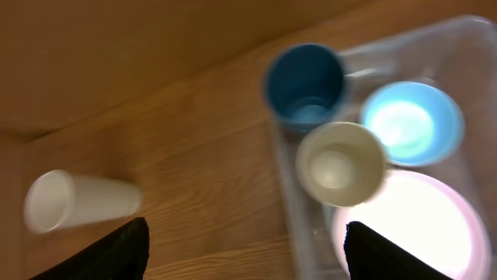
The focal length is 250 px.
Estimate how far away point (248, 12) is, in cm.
43.3
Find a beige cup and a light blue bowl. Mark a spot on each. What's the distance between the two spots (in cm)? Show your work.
Beige cup: pixel (71, 201), depth ≈ 37.6 cm
Light blue bowl: pixel (411, 115), depth ≈ 37.8 cm
Offset across the image ≈ 52.9 cm
Depth offset = 37.8 - 37.6 = 0.2 cm
Straight-line distance = √(offset across the image² + depth offset²) = √(52.9² + 0.2²) = 52.9 cm
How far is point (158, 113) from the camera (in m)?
0.573
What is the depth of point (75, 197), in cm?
38.2
